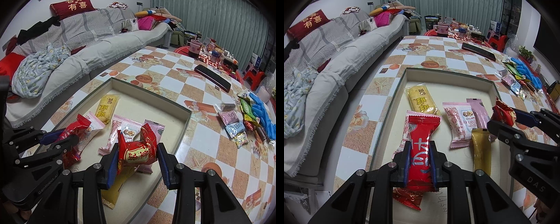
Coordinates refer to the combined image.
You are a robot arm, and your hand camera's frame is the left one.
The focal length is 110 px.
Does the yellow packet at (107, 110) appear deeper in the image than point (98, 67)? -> no
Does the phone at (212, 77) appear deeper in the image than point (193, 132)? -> yes
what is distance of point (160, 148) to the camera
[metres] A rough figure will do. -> 0.09 m
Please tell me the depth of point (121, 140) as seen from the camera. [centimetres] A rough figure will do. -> 10 cm
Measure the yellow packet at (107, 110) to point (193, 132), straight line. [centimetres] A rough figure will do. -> 18 cm
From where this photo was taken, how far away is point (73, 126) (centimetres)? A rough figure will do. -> 15 cm
